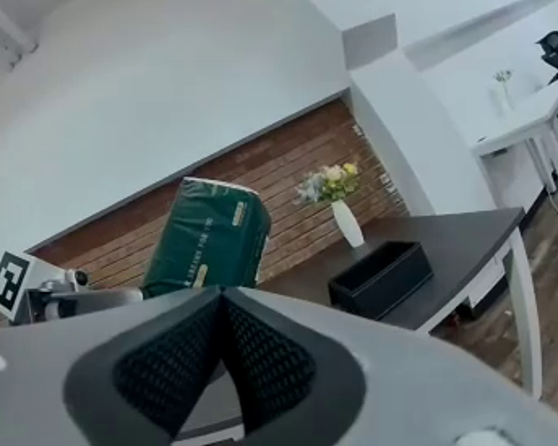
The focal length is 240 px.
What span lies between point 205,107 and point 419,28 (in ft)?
4.52

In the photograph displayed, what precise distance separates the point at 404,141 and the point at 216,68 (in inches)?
38.40

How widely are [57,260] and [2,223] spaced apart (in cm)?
40.7

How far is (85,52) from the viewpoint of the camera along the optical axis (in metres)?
0.91

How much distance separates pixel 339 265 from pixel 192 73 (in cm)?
109.6

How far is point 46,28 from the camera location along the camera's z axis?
2.752 ft

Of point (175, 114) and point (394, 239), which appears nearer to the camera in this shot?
point (394, 239)

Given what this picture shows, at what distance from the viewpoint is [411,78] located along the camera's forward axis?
1089 millimetres

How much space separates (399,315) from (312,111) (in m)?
1.05

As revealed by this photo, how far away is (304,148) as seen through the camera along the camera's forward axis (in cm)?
120.5

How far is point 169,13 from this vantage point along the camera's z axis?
3.219 feet

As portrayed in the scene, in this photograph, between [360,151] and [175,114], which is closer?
[175,114]

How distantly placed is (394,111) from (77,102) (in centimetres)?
164.8

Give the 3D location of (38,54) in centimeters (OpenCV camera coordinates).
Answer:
(-151.2, -103.2, 84.3)

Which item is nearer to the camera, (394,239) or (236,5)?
(394,239)

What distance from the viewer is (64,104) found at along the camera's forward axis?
90.1 cm

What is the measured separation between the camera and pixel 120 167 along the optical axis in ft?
3.18

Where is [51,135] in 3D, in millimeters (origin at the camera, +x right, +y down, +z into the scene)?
(-1203, -424, 896)

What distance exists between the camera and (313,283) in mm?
904

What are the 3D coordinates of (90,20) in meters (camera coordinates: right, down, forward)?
(-1.141, -1.243, 0.898)

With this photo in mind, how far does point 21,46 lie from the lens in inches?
29.46
